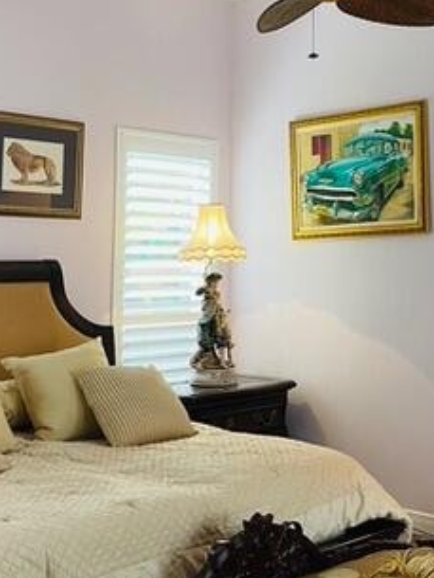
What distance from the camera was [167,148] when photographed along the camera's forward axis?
5.92m

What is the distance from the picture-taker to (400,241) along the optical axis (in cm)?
531

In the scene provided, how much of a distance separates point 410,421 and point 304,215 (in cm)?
143

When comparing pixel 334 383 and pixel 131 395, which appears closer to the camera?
pixel 131 395

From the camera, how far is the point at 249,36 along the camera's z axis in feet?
20.3

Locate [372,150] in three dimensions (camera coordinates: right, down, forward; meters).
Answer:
(0.93, -0.82, 5.41)

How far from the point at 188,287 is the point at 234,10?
1965 millimetres

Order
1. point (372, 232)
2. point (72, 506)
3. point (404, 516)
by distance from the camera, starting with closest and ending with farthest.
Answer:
1. point (72, 506)
2. point (404, 516)
3. point (372, 232)

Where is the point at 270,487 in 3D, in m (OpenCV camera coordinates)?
(0.21, 0.75, 3.62)

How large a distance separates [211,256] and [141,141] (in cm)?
88

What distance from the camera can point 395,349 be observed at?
5.37 m

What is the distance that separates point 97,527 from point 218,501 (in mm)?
505

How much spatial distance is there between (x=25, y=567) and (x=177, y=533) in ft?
1.81

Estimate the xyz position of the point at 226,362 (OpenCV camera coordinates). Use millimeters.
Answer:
(62, 437, 5676)

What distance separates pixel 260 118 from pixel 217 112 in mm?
313

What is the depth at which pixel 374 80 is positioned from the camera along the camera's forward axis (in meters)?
5.42

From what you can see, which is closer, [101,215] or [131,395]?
[131,395]

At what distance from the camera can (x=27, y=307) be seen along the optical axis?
510 centimetres

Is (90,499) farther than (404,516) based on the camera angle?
No

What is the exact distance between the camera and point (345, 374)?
565 centimetres

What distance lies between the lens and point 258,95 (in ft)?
20.1

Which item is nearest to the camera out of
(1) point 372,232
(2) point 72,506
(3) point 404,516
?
(2) point 72,506

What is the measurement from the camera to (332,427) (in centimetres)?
575
